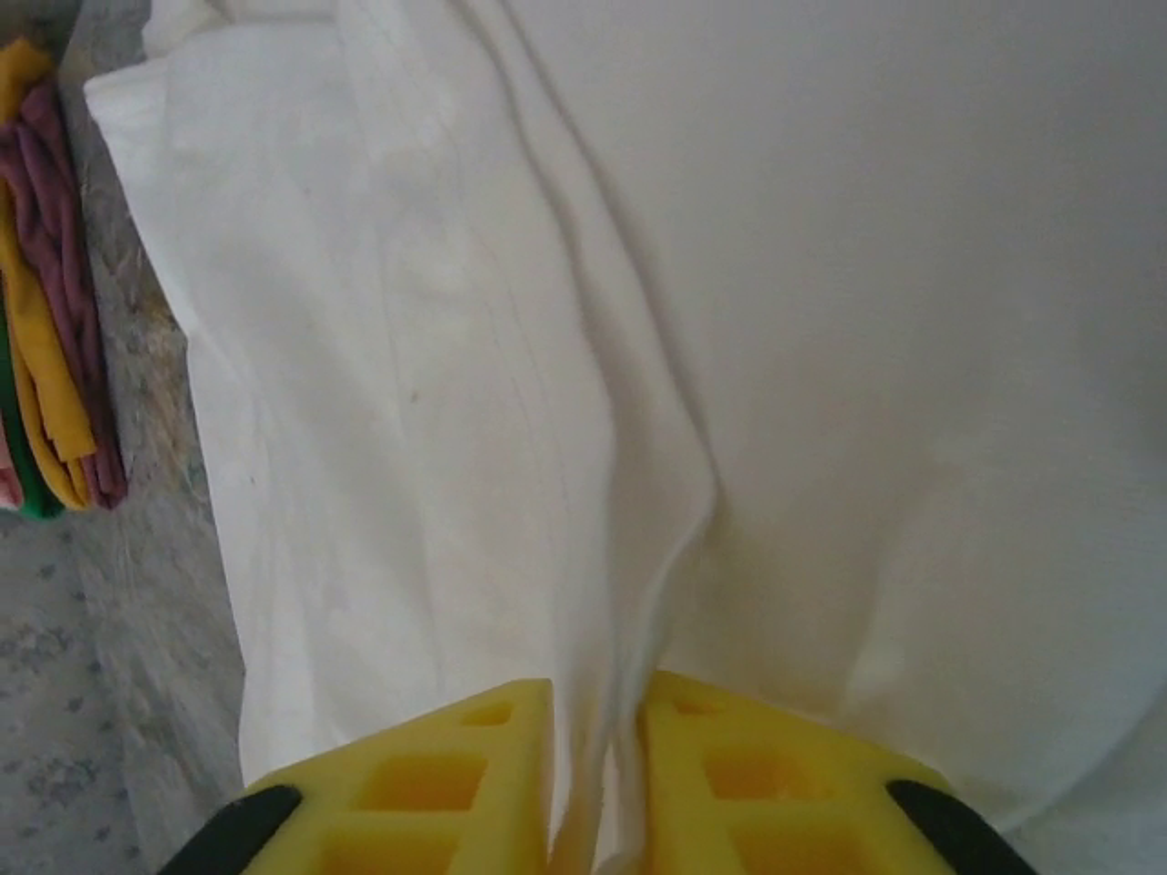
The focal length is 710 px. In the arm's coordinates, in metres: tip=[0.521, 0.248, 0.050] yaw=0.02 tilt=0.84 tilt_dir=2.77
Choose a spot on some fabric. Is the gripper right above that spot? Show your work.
Fabric: pixel (881, 210)
Where the gripper would land: (716, 642)
Gap right in the picture: about 0.024 m
Gap up in the picture: about 0.063 m
Picture right, in the arm's axes = (cos(yaw), sin(yaw)) = (cos(0.02), sin(0.02)) = (1.000, 0.020)
Picture up, in the arm's axes = (-sin(yaw), cos(yaw)) = (-0.020, 1.000)
Move = gap right * picture right + gap up * picture up = 0.024 * (1.000, 0.020) + 0.063 * (-0.020, 1.000) = (0.023, 0.063) m
Target = tip + move = (0.521, 0.248) + (0.023, 0.063) = (0.544, 0.311) m
Distance to move = sqrt(0.023^2 + 0.063^2) = 0.067 m
Lined up (within 0.02 m)? 0.067 >= 0.02, so no
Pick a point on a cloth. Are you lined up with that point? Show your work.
Cloth: pixel (33, 150)
Where the gripper would land: (716, 642)
Gap right in the picture: about -0.367 m
Gap up in the picture: about 0.140 m
Picture right, in the arm's axes = (cos(yaw), sin(yaw)) = (cos(0.02), sin(0.02)) = (1.000, 0.020)
Picture up, in the arm's axes = (-sin(yaw), cos(yaw)) = (-0.020, 1.000)
Move = gap right * picture right + gap up * picture up = -0.367 * (1.000, 0.020) + 0.140 * (-0.020, 1.000) = (-0.370, 0.133) m
Target = tip + move = (0.521, 0.248) + (-0.370, 0.133) = (0.151, 0.381) m
Distance to move = sqrt((-0.370)^2 + 0.133^2) = 0.393 m
Lined up (within 0.02 m)? 0.393 >= 0.02, so no
